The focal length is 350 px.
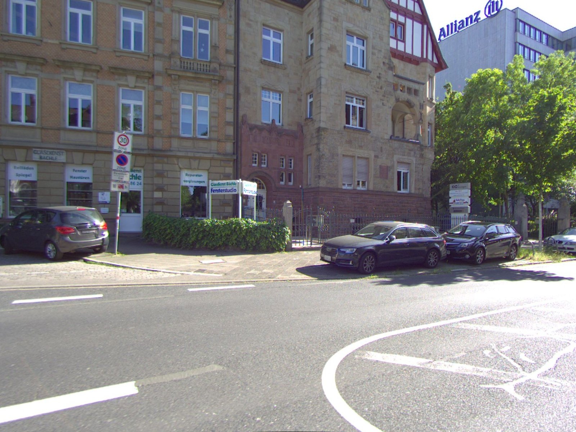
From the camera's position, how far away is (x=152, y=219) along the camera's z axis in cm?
1493

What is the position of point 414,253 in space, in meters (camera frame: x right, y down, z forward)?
(4.18, 1.19, 11.58)

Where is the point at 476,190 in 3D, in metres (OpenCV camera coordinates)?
(16.84, -2.22, 31.29)

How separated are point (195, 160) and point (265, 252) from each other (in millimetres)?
8341

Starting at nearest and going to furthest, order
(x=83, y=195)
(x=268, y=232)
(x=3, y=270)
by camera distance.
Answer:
(x=3, y=270)
(x=268, y=232)
(x=83, y=195)

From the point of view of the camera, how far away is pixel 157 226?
14.8 m

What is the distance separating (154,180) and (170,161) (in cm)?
125

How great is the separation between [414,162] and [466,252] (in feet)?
39.4

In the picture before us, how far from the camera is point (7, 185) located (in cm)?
1682

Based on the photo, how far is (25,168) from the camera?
16.9 meters

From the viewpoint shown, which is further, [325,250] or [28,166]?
[28,166]

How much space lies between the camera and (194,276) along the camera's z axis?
8.78 metres

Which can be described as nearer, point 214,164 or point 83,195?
point 214,164

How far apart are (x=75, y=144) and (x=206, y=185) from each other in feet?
20.8

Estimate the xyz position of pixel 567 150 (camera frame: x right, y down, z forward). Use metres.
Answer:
(12.31, -2.78, 15.33)

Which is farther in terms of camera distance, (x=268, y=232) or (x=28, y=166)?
(x=28, y=166)

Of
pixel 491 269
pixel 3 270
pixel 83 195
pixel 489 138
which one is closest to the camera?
pixel 3 270

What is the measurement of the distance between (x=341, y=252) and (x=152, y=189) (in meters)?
11.6

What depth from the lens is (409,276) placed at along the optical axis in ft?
30.9

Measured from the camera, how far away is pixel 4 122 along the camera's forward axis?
1647cm

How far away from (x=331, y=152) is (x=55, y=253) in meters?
14.1

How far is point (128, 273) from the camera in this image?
353 inches

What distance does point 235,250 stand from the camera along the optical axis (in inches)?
499
